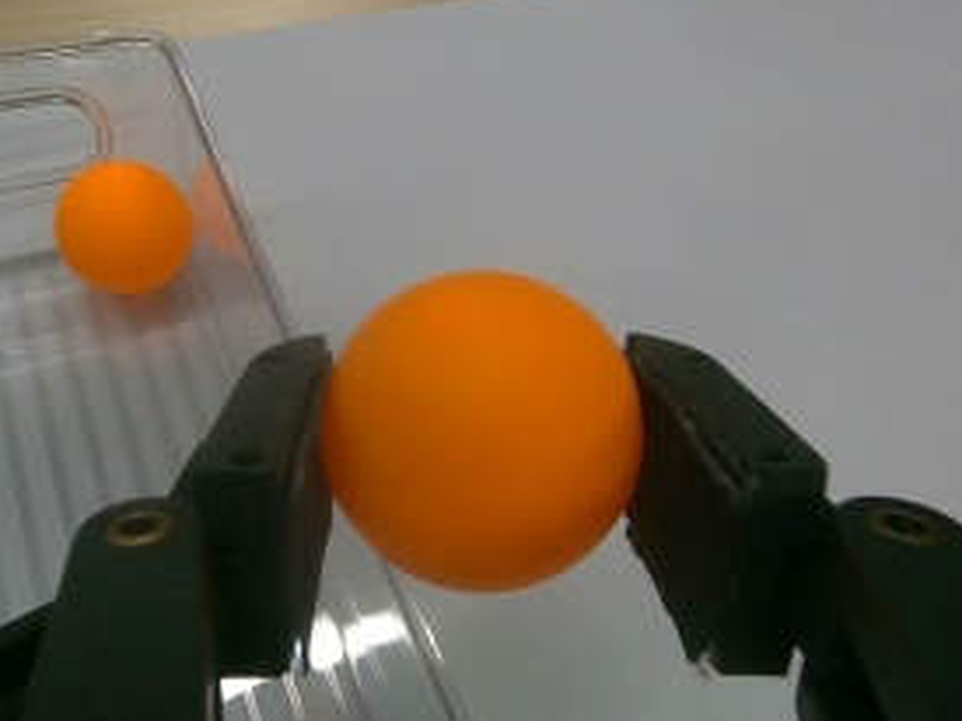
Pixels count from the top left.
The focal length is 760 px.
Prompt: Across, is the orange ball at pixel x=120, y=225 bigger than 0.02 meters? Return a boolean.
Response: true

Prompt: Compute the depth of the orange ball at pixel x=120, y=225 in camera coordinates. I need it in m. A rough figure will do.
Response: 0.21 meters, roughly.

